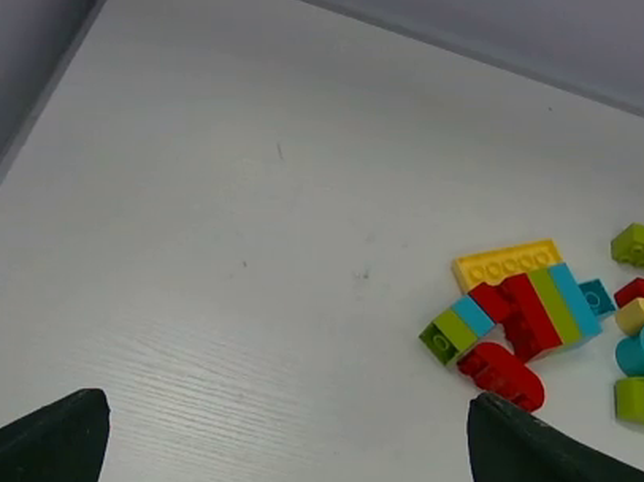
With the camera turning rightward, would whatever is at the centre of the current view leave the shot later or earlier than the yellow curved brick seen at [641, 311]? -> earlier
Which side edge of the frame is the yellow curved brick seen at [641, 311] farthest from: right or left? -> left
